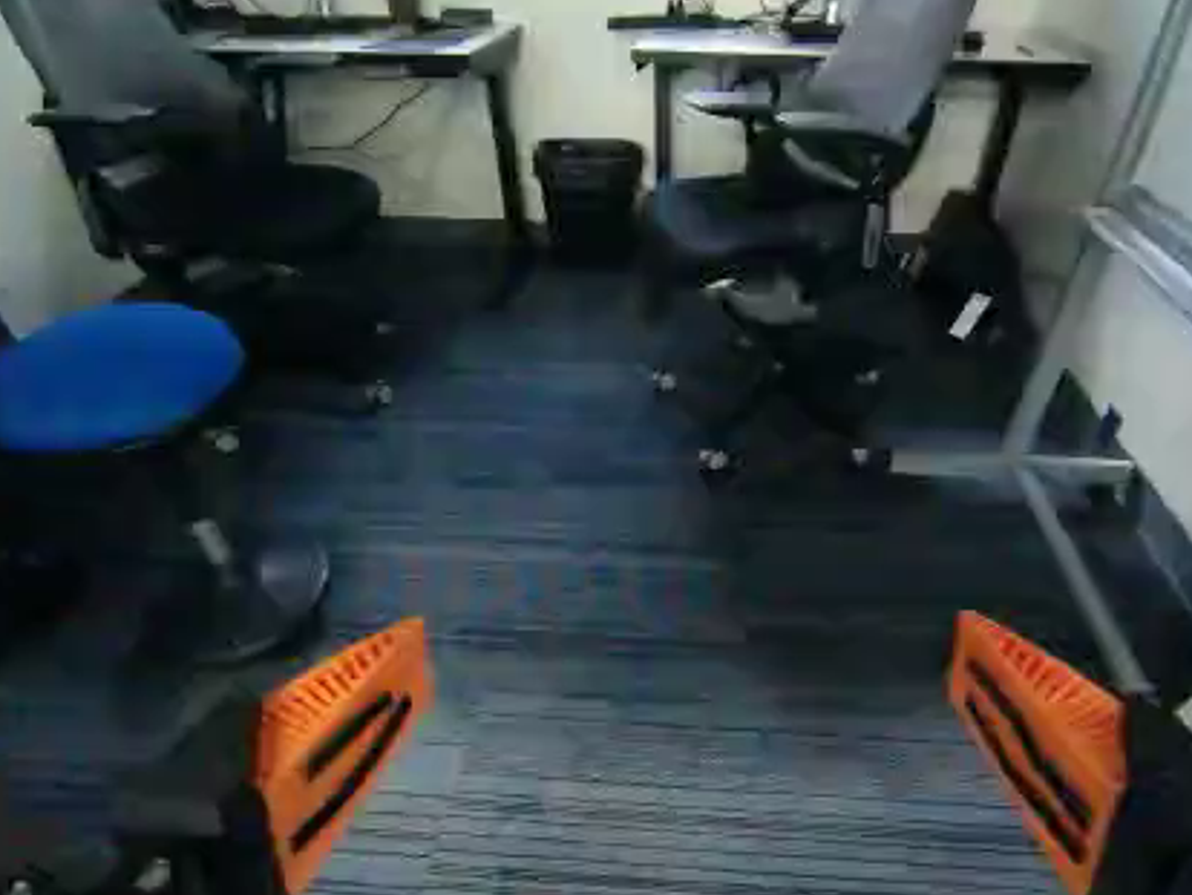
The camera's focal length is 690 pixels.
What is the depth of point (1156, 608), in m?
1.363
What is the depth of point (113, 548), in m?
1.421
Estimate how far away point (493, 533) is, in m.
1.483
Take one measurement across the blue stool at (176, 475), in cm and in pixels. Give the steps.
True size ≈ 59.0 cm
Opposite edges: (57, 321), (296, 632)
Apparent size = √((296 - 57)² + (632 - 321)²) = 392 px
